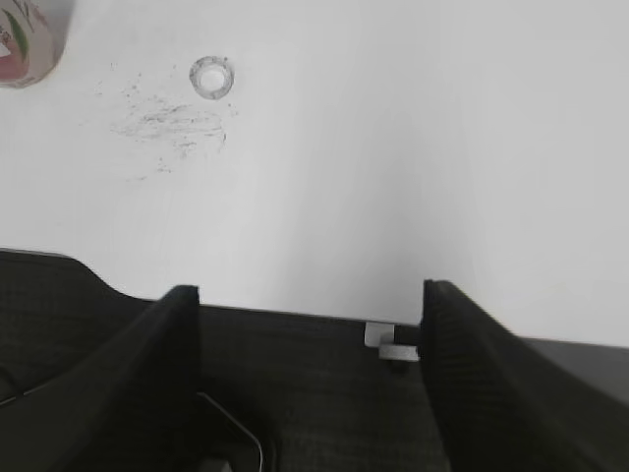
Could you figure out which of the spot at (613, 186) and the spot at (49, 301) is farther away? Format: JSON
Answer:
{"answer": "spot at (49, 301)"}
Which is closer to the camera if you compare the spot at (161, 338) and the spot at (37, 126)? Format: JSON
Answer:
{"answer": "spot at (161, 338)"}
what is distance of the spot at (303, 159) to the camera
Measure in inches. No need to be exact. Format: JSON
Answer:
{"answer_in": 14}
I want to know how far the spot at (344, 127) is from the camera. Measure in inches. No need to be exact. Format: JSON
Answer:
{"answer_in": 14}
